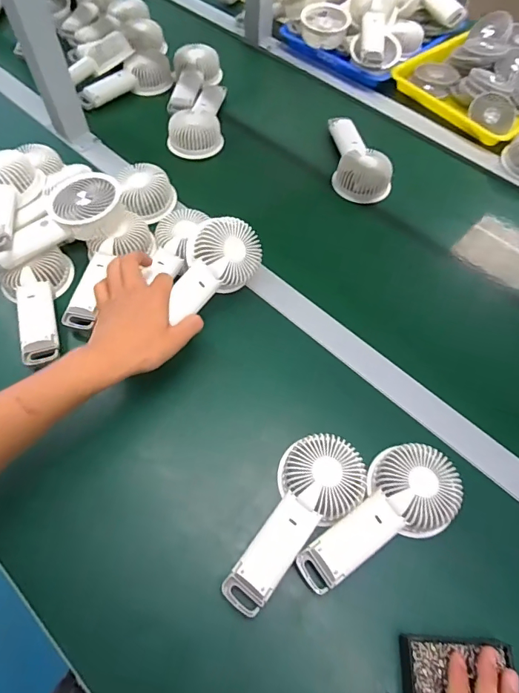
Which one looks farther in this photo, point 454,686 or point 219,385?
point 219,385

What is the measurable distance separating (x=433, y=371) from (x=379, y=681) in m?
0.601

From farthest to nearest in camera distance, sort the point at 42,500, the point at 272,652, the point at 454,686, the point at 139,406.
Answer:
the point at 139,406
the point at 42,500
the point at 272,652
the point at 454,686

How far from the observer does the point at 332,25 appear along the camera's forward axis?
0.788 m

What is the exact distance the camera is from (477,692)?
346 mm

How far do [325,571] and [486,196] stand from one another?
0.649m

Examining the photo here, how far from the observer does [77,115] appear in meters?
0.672

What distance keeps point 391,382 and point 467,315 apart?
0.380 metres

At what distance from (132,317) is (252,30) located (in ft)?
2.348

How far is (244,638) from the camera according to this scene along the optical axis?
39.8cm

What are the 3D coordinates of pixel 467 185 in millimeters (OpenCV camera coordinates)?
(351, -272, 730)

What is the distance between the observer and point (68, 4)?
2.840ft

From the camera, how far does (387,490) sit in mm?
421

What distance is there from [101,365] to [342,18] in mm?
782

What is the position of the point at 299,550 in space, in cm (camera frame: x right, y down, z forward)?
(3.8, 18.9, 40.2)

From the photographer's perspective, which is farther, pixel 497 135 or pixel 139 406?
pixel 497 135

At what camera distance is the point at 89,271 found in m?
0.541

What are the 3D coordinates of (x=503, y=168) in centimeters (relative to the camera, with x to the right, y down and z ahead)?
(39.5, -28.9, 70.2)

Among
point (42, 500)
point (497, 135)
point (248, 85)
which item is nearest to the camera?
point (42, 500)

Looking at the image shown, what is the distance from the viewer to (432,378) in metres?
0.874

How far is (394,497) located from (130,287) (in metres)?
0.341

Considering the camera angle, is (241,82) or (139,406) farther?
(241,82)

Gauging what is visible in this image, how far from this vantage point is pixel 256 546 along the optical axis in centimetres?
39.9
